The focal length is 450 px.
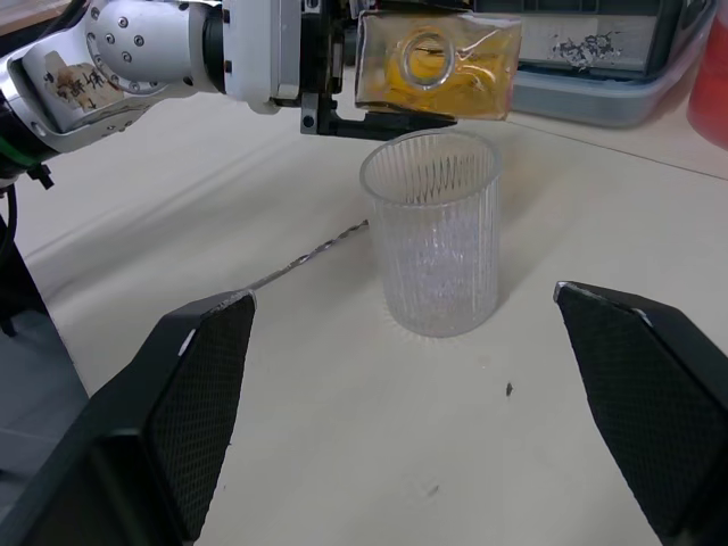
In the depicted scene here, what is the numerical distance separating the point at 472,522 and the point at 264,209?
0.915 feet

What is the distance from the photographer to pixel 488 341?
0.246 m

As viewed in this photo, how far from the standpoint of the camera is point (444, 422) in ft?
0.707

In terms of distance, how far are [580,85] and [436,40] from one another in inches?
8.50

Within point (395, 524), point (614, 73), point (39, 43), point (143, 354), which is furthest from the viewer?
point (614, 73)

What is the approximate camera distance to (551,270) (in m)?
0.274

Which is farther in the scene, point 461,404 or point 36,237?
point 36,237

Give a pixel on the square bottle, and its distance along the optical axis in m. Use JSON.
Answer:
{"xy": [438, 67], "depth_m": 0.211}

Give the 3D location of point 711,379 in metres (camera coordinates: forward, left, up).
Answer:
(0.062, -0.049, -0.016)

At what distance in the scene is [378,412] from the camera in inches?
8.88

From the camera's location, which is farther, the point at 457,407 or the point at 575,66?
the point at 575,66

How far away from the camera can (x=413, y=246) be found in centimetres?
21.2

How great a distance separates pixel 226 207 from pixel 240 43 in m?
0.191

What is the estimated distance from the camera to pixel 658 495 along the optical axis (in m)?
0.071

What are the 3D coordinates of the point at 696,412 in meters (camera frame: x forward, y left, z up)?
(0.062, -0.047, -0.020)

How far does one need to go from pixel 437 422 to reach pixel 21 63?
0.985 ft

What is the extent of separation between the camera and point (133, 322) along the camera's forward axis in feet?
0.991

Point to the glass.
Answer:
(432, 233)

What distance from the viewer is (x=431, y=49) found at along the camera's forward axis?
0.208 metres
